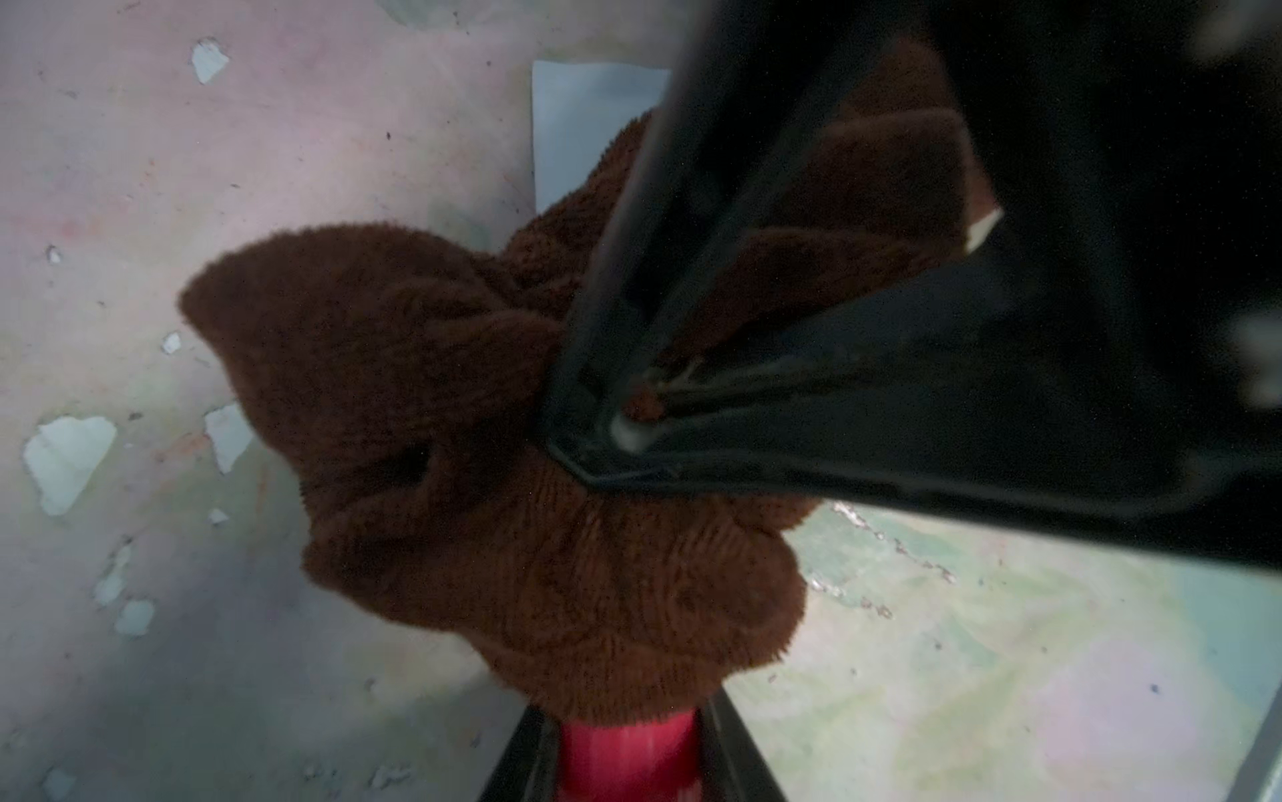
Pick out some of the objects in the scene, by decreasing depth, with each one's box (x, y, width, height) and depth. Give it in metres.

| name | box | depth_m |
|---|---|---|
| white paper | [531, 61, 139, 152] | 0.120 |
| white paper | [191, 38, 39, 47] | 0.115 |
| white paper | [204, 403, 50, 71] | 0.100 |
| white paper | [93, 543, 39, 65] | 0.093 |
| white paper | [114, 599, 42, 39] | 0.092 |
| red object | [556, 710, 145, 92] | 0.074 |

